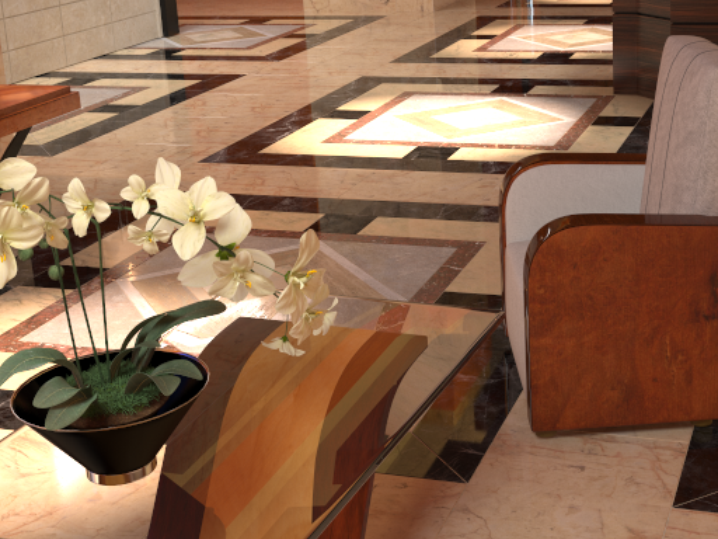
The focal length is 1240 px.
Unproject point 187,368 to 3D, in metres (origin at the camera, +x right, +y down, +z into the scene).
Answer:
(-0.29, 0.17, 2.16)

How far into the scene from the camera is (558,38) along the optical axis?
9399 mm

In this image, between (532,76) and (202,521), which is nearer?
(202,521)

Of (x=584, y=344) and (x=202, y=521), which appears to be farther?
(x=584, y=344)

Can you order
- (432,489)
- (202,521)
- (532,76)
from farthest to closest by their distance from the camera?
(532,76), (432,489), (202,521)

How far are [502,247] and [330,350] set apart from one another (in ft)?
3.87

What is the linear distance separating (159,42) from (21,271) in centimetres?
576

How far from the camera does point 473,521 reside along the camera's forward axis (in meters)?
2.95

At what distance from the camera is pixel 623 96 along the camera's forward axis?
7.27 meters

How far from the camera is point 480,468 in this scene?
3182mm

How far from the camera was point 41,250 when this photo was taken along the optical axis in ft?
17.0

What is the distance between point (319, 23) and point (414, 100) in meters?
3.67

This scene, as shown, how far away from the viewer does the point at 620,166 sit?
12.0ft

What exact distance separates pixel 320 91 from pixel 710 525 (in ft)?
18.0

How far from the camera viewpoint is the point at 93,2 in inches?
381

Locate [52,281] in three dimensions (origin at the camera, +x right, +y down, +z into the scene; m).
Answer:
(-1.14, 0.04, 4.79)

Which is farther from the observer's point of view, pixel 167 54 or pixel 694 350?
pixel 167 54

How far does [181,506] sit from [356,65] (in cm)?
692

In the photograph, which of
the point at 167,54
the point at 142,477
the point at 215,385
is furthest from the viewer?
the point at 167,54

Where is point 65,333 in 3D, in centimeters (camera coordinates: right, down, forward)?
(-98, 21, 428)

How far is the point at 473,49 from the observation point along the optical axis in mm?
9136

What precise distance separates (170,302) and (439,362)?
2059 millimetres

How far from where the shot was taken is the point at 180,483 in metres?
2.21
